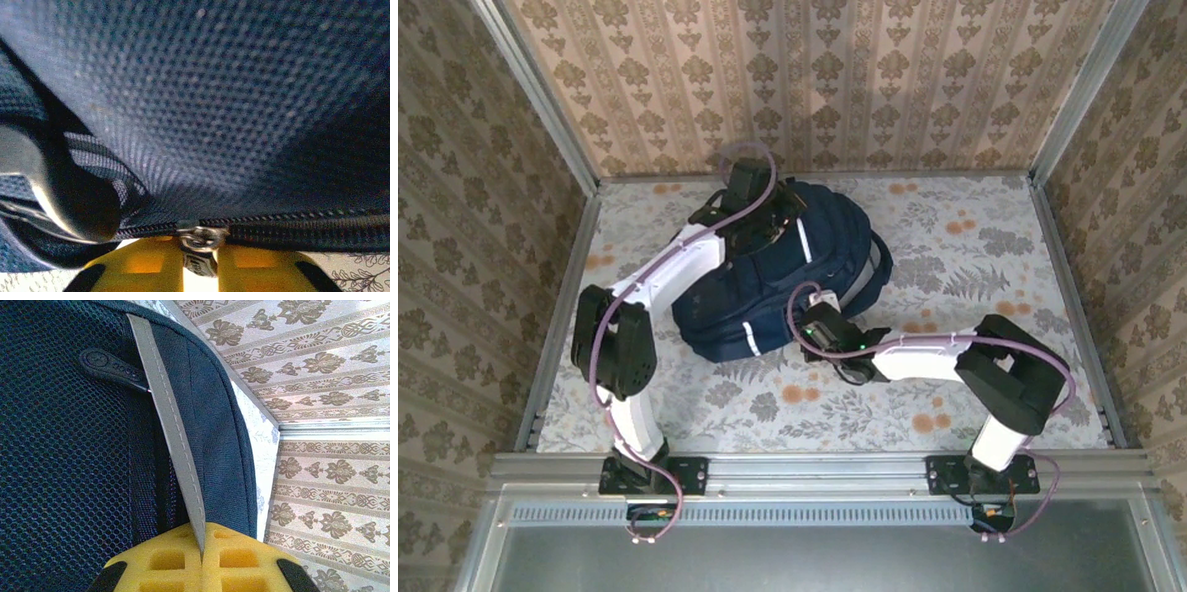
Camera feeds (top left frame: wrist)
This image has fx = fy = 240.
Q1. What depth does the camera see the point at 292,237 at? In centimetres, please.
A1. 7.2 cm

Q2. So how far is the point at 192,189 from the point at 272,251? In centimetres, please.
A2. 3.5 cm

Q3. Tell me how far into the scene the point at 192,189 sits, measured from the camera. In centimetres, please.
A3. 6.1 cm

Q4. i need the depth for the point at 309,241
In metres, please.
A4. 0.072 m

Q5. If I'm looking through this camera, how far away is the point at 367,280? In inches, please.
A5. 4.1 in

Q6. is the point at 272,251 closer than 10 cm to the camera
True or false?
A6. true

